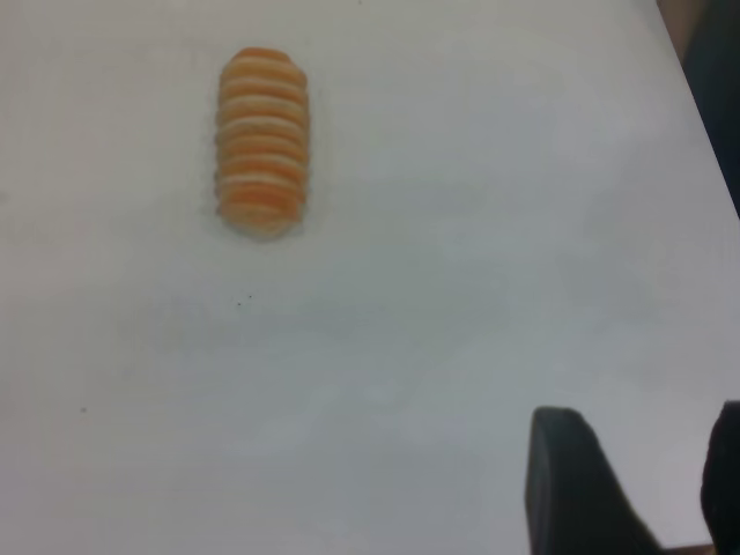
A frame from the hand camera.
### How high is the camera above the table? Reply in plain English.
The camera is 42.0 cm above the table.

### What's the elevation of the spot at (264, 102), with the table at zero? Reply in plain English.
Measured up from the table, the spot at (264, 102) is at 4.2 cm.

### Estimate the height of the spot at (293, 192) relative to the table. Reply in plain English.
Measured up from the table, the spot at (293, 192) is at 3.4 cm.

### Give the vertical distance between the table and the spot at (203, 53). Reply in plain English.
Relative to the table, the height of the spot at (203, 53) is 0.0 cm.

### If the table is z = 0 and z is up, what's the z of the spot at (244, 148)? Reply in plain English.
The spot at (244, 148) is 4.3 cm above the table.

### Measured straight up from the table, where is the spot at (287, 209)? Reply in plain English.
The spot at (287, 209) is 3.2 cm above the table.

